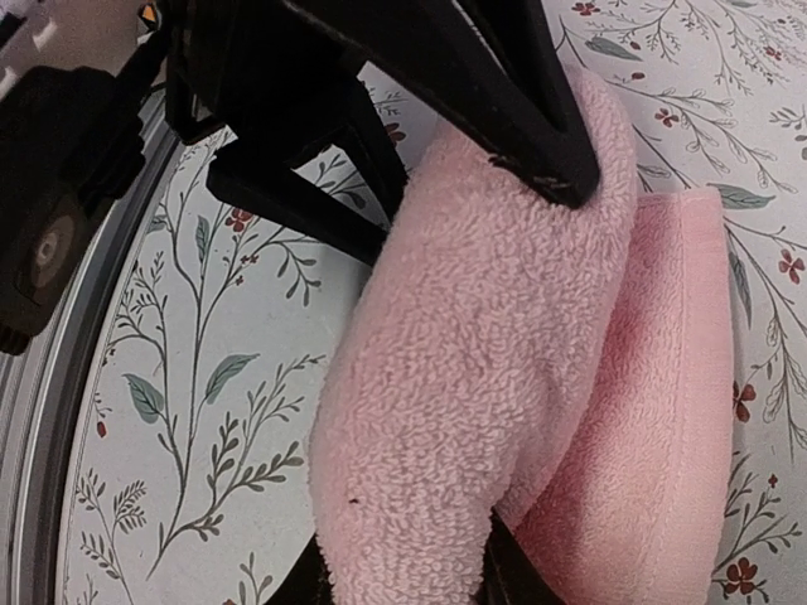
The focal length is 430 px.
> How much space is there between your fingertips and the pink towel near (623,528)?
About 59 millimetres
